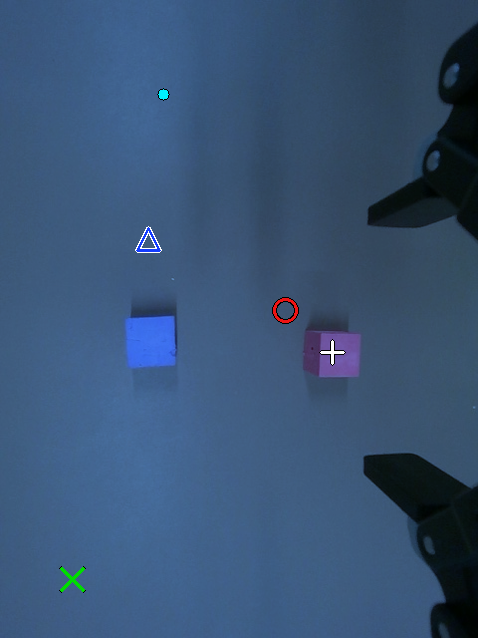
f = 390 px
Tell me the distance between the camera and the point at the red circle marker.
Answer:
I'd say 569 mm.
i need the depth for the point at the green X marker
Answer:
I'd say 515 mm.
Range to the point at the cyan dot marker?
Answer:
529 mm or so.
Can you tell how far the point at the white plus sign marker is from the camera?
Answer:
Close to 522 mm.
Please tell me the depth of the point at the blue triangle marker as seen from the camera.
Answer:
It's 529 mm away.
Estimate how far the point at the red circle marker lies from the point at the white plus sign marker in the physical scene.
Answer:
Straight line: 94 mm.
